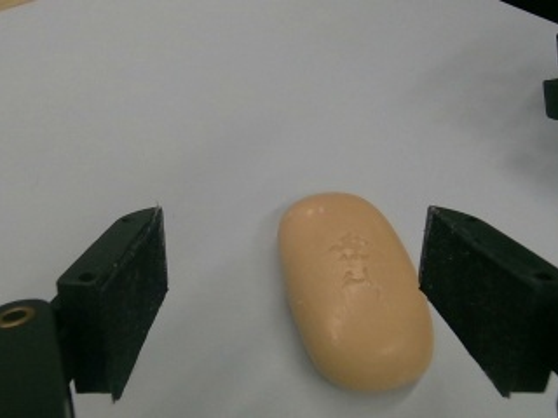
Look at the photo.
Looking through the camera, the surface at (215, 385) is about 153 mm away.
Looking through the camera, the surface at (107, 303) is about 66 mm away.
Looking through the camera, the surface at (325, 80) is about 275 mm away.
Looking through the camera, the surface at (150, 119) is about 240 mm away.
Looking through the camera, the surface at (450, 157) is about 239 mm away.
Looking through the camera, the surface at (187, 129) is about 237 mm away.
